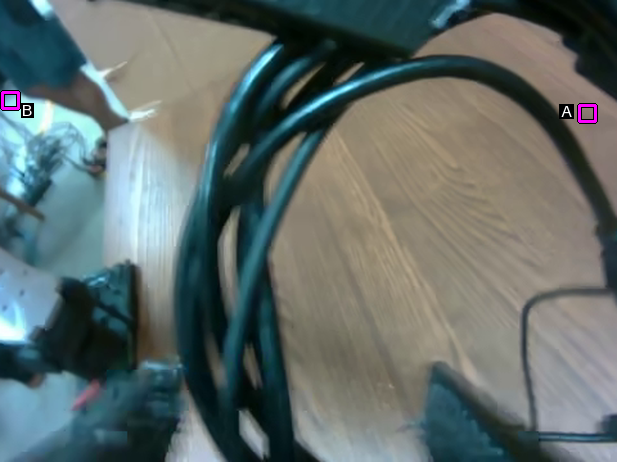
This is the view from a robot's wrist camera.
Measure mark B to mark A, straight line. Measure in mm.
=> about 3415 mm
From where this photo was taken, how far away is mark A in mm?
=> about 569 mm
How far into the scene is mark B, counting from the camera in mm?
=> about 2844 mm
